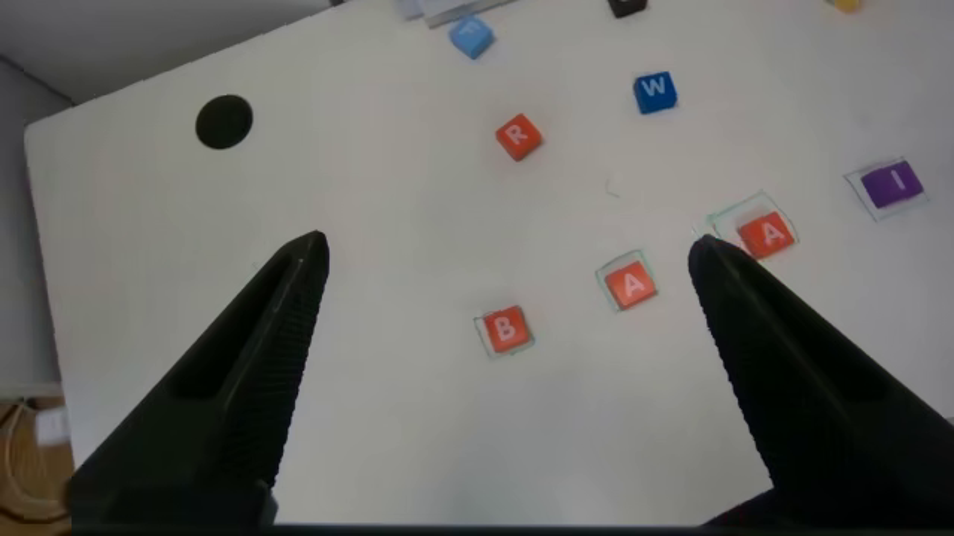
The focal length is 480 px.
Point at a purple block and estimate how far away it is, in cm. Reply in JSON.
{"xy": [892, 185], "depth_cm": 40.0}
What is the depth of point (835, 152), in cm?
41.3
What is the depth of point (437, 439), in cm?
38.5
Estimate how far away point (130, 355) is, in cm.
42.3
